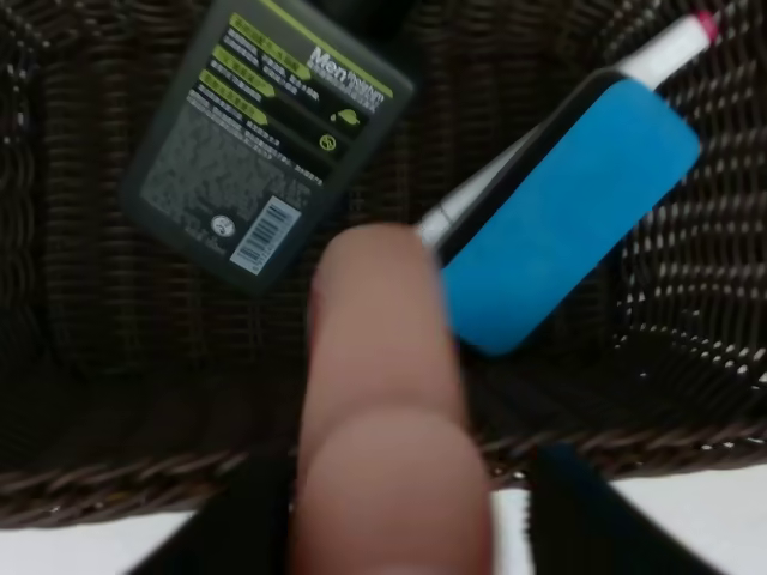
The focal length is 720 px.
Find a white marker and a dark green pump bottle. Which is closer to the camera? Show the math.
White marker: pixel (671, 36), depth ≈ 25.6 cm
Dark green pump bottle: pixel (265, 133), depth ≈ 21.1 cm
Depths: 21.1 < 25.6
Answer: dark green pump bottle
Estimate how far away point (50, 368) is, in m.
0.269
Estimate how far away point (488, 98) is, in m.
0.300
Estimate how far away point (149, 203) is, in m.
0.231
